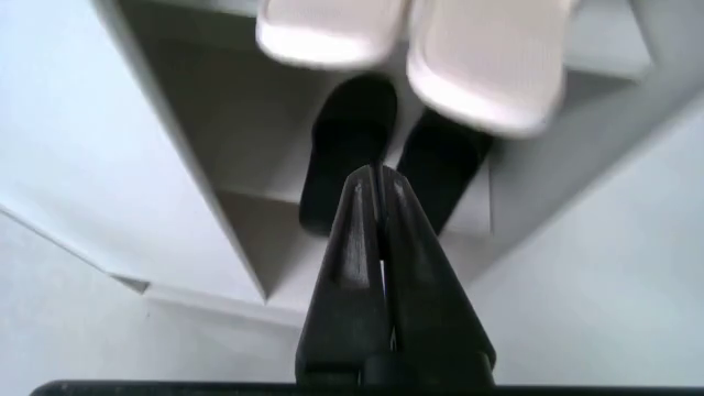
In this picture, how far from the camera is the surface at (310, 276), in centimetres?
60.4
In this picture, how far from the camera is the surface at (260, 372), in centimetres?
64.4
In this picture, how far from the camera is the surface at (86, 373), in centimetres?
64.0
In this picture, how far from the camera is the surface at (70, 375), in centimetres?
63.5
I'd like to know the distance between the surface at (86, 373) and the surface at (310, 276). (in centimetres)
44.7
